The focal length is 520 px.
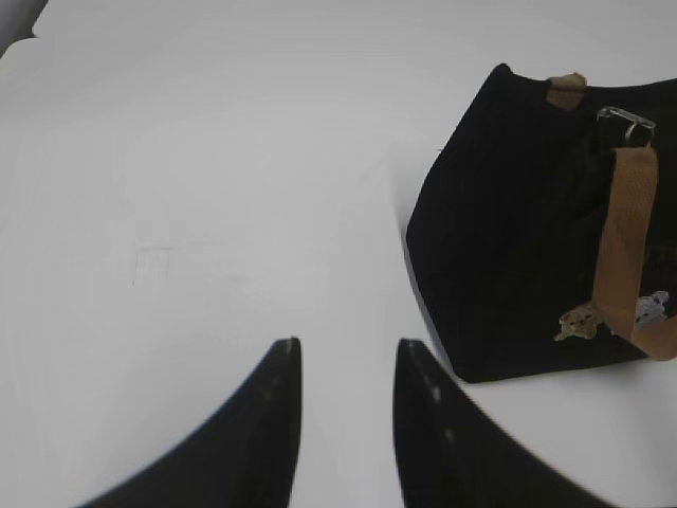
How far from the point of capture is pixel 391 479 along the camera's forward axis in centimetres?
23.9

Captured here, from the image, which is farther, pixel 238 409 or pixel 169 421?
pixel 169 421

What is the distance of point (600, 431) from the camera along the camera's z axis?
0.855 feet

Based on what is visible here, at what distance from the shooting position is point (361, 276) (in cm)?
31.0

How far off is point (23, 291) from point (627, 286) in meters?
0.300

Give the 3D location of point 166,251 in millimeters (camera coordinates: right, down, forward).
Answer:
(-105, 7, 312)

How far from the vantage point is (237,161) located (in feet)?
1.203

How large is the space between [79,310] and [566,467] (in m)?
0.259

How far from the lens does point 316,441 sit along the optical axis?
0.247m

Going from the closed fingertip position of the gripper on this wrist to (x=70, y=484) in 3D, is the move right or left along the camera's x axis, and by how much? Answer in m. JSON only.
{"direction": "left", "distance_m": 0.119}

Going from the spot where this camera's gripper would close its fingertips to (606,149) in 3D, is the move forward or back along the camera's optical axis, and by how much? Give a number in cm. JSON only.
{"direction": "forward", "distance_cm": 7.3}

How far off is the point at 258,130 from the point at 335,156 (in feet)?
0.206

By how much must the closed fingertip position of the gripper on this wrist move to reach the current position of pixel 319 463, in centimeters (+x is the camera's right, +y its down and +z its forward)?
(-1.2, 7.1, 12.1)

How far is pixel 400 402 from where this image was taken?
108 millimetres

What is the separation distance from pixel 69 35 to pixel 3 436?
0.359 metres

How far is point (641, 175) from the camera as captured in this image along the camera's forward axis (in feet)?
0.633

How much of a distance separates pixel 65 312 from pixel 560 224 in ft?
0.820

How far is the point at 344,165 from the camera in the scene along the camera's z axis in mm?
372

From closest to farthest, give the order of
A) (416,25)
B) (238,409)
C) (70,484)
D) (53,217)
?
(238,409) → (70,484) → (53,217) → (416,25)

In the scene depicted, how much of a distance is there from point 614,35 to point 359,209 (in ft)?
1.170

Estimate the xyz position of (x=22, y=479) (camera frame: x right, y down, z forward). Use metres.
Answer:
(-0.138, 0.104, 0.225)

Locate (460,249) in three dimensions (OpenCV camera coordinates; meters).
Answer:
(0.059, 0.005, 0.257)

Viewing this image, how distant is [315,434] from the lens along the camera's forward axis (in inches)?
9.81

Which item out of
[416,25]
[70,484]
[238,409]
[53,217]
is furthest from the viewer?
[416,25]

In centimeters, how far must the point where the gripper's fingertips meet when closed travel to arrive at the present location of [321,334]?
16.4

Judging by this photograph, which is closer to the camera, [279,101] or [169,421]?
[169,421]
